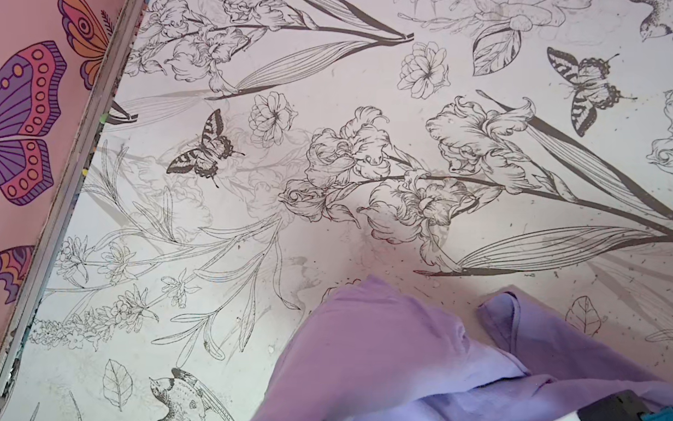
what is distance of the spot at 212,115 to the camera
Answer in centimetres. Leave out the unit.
42.7

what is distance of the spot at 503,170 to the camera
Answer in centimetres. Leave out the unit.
39.5

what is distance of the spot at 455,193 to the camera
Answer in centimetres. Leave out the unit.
39.2

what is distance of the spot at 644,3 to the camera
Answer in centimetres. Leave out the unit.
43.3

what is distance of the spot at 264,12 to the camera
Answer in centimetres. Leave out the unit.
45.7

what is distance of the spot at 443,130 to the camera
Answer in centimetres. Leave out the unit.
40.9

